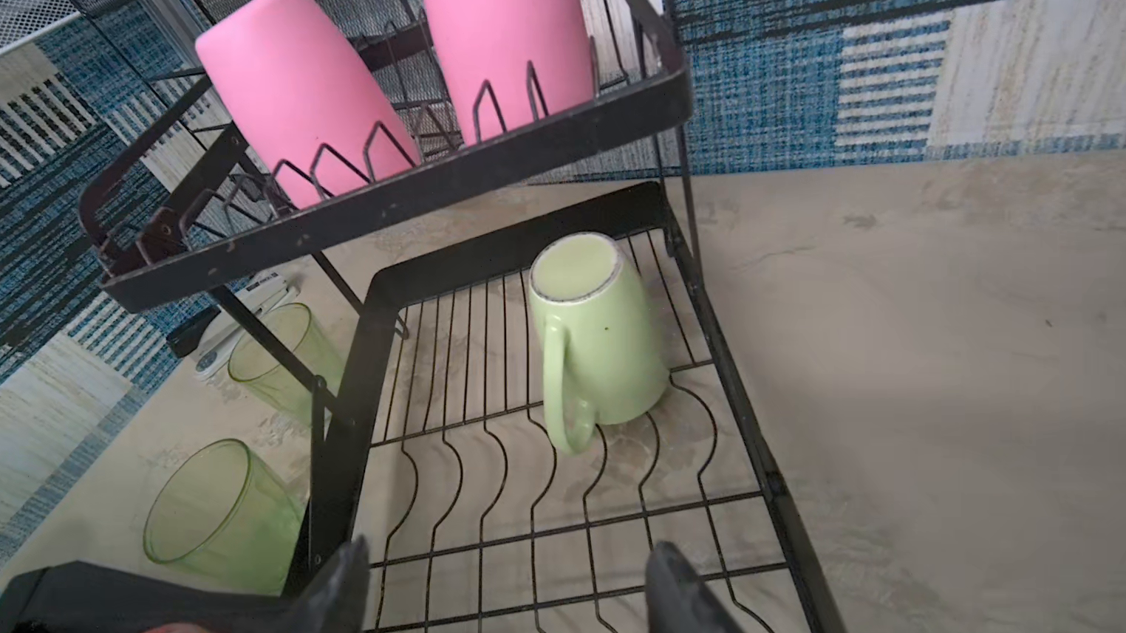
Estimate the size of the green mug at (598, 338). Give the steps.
Real size ≈ 12.1 cm
Edges: (585, 233), (610, 423)
Size in pixels = √((610 - 585)² + (423 - 233)²) = 192 px
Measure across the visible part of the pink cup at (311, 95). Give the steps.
Real size ≈ 6.9 cm
Edges: (247, 140), (362, 62)
Size in pixels = √((362 - 247)² + (140 - 62)²) = 139 px
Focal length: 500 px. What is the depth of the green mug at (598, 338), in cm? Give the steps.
Distance from the camera = focal length · real size / size in pixels = 500 · 12.1 / 192 = 31.5 cm
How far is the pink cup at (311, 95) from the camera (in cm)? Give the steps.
Distance from the camera = focal length · real size / size in pixels = 500 · 6.9 / 139 = 24.8 cm
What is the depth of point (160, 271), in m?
0.217
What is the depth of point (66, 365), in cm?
62.4
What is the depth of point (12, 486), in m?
0.587
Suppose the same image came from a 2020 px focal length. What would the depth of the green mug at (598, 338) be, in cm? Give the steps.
Distance from the camera = focal length · real size / size in pixels = 2020 · 12.1 / 192 = 127.3 cm
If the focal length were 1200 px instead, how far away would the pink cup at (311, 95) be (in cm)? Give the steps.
Distance from the camera = focal length · real size / size in pixels = 1200 · 6.9 / 139 = 59.6 cm
